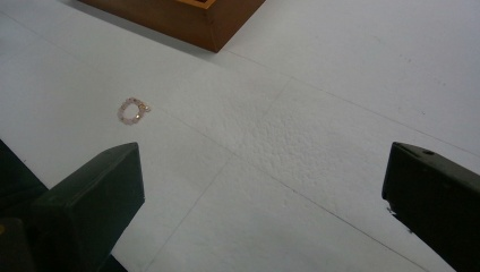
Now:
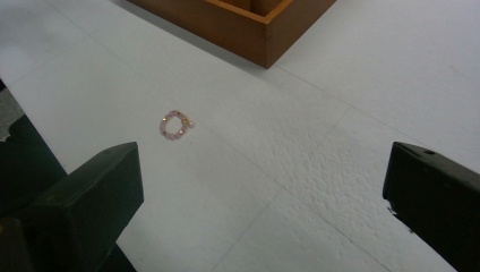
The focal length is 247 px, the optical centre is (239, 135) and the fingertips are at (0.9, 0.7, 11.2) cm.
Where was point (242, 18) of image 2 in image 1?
[184, 6]
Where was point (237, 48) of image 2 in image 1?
[186, 36]
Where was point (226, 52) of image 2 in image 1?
[178, 41]
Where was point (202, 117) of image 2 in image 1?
[157, 101]
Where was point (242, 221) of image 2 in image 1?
[198, 187]
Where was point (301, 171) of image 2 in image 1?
[249, 138]
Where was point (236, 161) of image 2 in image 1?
[190, 136]
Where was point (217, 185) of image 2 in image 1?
[174, 159]
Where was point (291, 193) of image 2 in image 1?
[241, 157]
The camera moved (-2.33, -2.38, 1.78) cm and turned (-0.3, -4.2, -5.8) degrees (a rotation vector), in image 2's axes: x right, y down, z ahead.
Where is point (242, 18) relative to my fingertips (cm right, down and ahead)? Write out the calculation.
Same point in image 1: (184, 6)
Lens distortion: small
Corrected for the turn = (184, 6) rotated by (0.3, 4.2, 5.8) degrees = (216, 2)
Shift in x = 216 - 242 = -26 px
Pixels from centre = 216 - 239 = -23 px
Depth = (focal length * move right - pixels from centre * move ahead) / shift = (247 * (-2.33) - (-23) * 1.78) / (-26) = (-575.51 - (-40.94)) / (-26) = -534.57 / (-26) = 20.6 cm
Right of the camera = (x - centre x) * depth / focal length = (242 - 239) * 20.6 / 247 = 0.3 cm
Down from the camera = (y - centre y) * depth / focal length = (18 - 135) * 20.6 / 247 = -9.8 cm
From the fingertips = (right, down, depth) - fingertips = (0.3, -9.8, 20.6) - (0.9, 0.7, 11.2) = (-0.6, -10.5, 9.4) cm
Between the fingers? no
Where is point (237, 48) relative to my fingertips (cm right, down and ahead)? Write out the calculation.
Same point in image 1: (186, 36)
Lens distortion: small
Corrected for the turn = (186, 36) rotated by (0.3, 4.2, 5.8) degrees = (215, 32)
Shift in x = 215 - 237 = -22 px
Pixels from centre = 215 - 239 = -24 px
Depth = (focal length * move right - pixels from centre * move ahead) / shift = (247 * (-2.33) - (-24) * 1.78) / (-22) = (-575.51 - (-42.72)) / (-22) = -532.79 / (-22) = 24.2 cm
Right of the camera = (x - centre x) * depth / focal length = (237 - 239) * 24.2 / 247 = -0.2 cm
Down from the camera = (y - centre y) * depth / focal length = (48 - 135) * 24.2 / 247 = -8.5 cm
From the fingertips = (right, down, depth) - fingertips = (-0.2, -8.5, 24.2) - (0.9, 0.7, 11.2) = (-1.1, -9.2, 13.0) cm
Between the fingers? no
